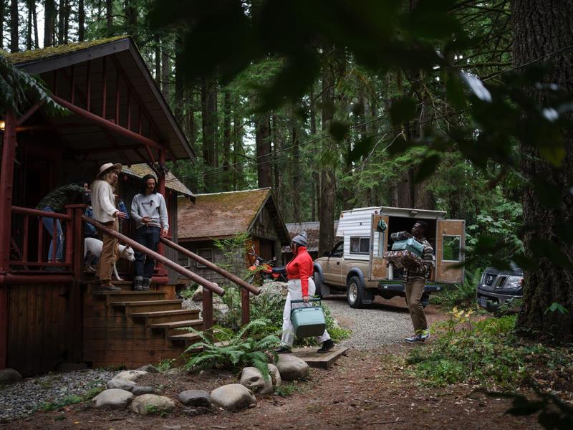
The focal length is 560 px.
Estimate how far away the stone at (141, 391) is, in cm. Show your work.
Edge pixels: (131, 392), (154, 389)
Physical size ≈ 24.9 cm
Apparent size = sqrt((154 - 131)^2 + (392 - 389)^2) = 23 px
Distance = focal length * physical size / apparent size = 560 * 24.9 / 23 = 606.3 cm
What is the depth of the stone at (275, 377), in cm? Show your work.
Edge pixels: (271, 363), (278, 387)
Physical size ≈ 31.3 cm
Apparent size = sqrt((278 - 271)^2 + (387 - 363)^2) = 25 px
Distance = focal length * physical size / apparent size = 560 * 31.3 / 25 = 701.1 cm
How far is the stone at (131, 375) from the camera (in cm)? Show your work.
Edge pixels: (116, 374), (147, 374)
Physical size ≈ 35.6 cm
Apparent size = 147 - 116 = 31 px
Distance = focal length * physical size / apparent size = 560 * 35.6 / 31 = 643.1 cm
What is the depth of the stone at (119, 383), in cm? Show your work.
Edge pixels: (107, 382), (136, 385)
Physical size ≈ 31.9 cm
Apparent size = sqrt((136 - 107)^2 + (385 - 382)^2) = 29 px
Distance = focal length * physical size / apparent size = 560 * 31.9 / 29 = 616.0 cm
